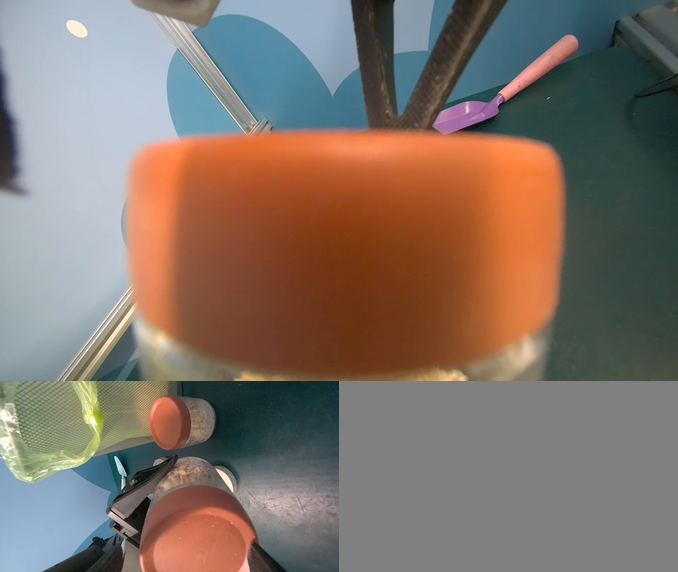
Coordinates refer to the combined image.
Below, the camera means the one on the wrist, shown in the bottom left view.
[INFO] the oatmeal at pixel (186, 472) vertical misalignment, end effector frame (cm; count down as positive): -3
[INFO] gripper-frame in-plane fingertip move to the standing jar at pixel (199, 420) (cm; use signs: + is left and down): (-3, -5)
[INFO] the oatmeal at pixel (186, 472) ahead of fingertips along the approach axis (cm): 5
